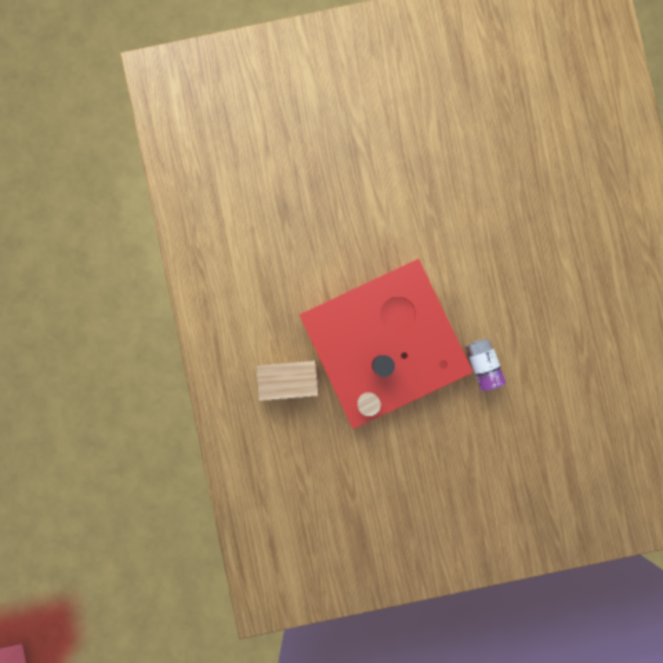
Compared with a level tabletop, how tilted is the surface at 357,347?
approximately 0 degrees
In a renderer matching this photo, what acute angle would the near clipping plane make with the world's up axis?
approximately 88 degrees
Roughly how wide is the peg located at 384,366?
approximately 27 mm
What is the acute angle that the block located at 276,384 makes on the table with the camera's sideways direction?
approximately 5 degrees
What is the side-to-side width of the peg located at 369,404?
approximately 28 mm
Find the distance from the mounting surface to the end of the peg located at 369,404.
approximately 12 mm
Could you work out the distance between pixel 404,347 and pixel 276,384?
approximately 167 mm
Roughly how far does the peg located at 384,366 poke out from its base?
approximately 31 mm
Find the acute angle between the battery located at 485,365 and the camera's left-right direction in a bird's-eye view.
approximately 70 degrees
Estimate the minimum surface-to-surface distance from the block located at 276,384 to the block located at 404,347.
approximately 6 mm
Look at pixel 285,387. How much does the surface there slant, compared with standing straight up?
approximately 90 degrees
